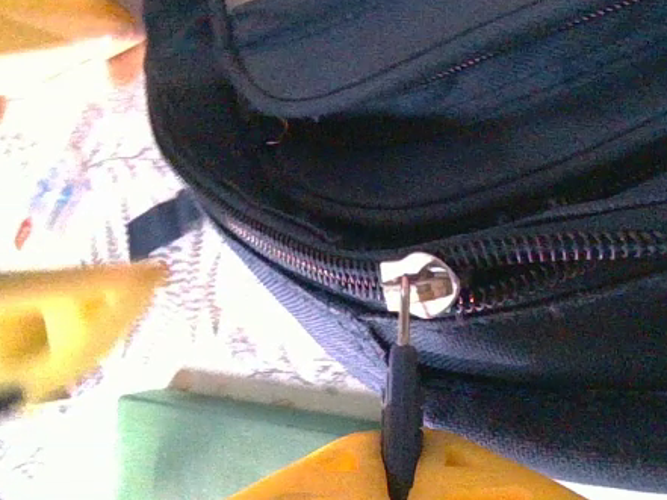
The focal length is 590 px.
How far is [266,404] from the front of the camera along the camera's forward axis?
279mm

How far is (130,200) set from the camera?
0.368 metres

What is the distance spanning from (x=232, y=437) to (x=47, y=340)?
0.476ft

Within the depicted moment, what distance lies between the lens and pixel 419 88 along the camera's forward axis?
0.140 meters

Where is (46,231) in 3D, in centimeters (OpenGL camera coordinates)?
(-19.7, 1.3, -42.5)

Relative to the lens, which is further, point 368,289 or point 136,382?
point 136,382

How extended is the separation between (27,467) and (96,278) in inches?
13.93

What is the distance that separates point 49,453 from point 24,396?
318mm

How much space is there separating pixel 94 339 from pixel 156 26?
109 millimetres

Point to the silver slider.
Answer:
[418, 284]

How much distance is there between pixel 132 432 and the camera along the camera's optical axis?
0.305m

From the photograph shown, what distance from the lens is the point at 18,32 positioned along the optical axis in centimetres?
14.0

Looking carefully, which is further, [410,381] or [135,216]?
[135,216]

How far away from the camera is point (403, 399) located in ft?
0.271

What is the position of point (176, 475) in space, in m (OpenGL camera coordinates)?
(-0.073, -0.105, -0.284)

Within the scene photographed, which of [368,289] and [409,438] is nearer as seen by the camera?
[409,438]

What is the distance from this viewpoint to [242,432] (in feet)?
0.851

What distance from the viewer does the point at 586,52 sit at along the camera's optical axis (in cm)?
12.2
